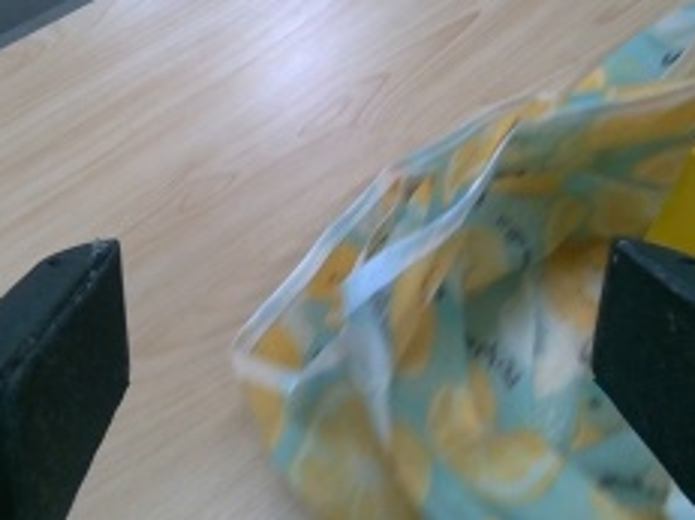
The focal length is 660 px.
depth of the spot at pixel [209, 37]: 36.8 cm.
the spot at pixel [290, 202] camera depth: 29.3 cm.
measured depth of the spot at pixel [142, 509]: 21.8 cm.
the spot at pixel [380, 494] distance from viewpoint: 20.8 cm.
closer to viewer the spot at pixel [338, 512] vs the spot at pixel [58, 235]: The spot at pixel [338, 512].
